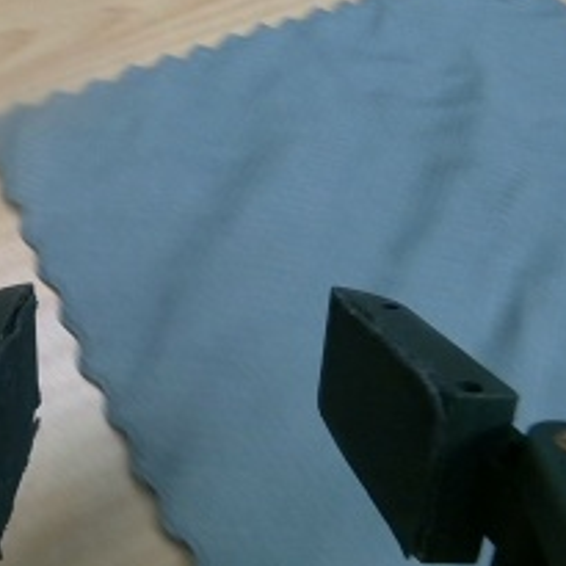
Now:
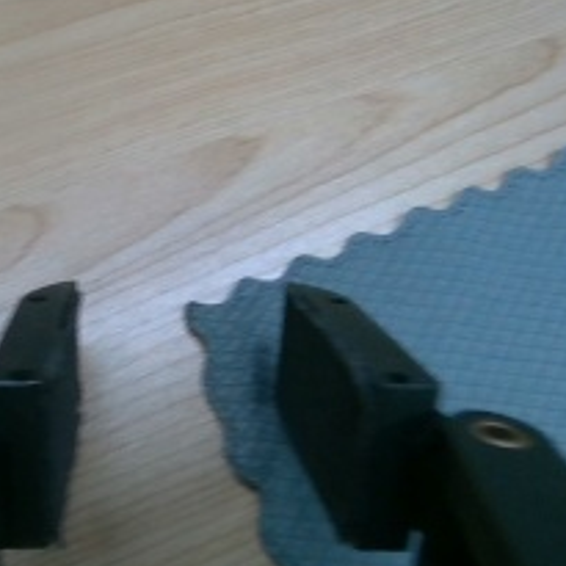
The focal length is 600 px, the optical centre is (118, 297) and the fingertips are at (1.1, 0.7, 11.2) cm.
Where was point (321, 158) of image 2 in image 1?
[75, 41]
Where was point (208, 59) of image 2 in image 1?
out of view
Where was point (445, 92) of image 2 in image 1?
[159, 7]
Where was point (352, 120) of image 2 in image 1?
[96, 20]
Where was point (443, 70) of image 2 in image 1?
out of view
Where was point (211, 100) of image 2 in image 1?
[2, 9]
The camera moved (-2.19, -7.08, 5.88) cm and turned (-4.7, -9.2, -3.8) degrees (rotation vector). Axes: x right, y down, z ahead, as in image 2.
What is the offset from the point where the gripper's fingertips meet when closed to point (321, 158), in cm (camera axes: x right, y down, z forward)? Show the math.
Match in image 1: (75, 41)
Lens distortion: small
With the camera's turn undone = (75, 41) rotated by (4.7, 9.2, 3.8) degrees = (191, -20)
Parallax in y = -20 - 158 = -178 px
Pixels from centre = -20 - 297 = -317 px
Depth = (focal length · move down - pixels from centre · move ahead) / parallax = (600 · (-7.08) - (-317) · 5.88) / (-178) = (-4248 - (-1863.96)) / (-178) = -2384.04 / (-178) = 13.4 cm
Right of the camera = (x - centre x) · depth / focal length = (321 - 118) · 13.4 / 600 = 4.5 cm
Down from the camera = (y - centre y) · depth / focal length = (158 - 297) · 13.4 / 600 = -3.1 cm
From the fingertips = (right, down, depth) - fingertips = (4.5, -3.1, 13.4) - (1.1, 0.7, 11.2) = (3.4, -3.8, 2.2) cm
Between the fingers? no
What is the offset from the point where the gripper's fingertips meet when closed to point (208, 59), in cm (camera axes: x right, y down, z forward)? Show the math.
Match in image 1: out of view, so can't triangulate
Estimated depth ≈ 14.5 cm
Right of the camera = (x - centre x) · depth / focal length = (208 - 118) · 14.5 / 600 = 2.2 cm
Down from the camera = (y - centre y) · depth / focal length = (59 - 297) · 14.5 / 600 = -5.8 cm
From the fingertips = (right, down, depth) - fingertips = (2.2, -5.8, 14.5) - (1.1, 0.7, 11.2) = (1.1, -6.5, 3.3) cm
Between the fingers? no
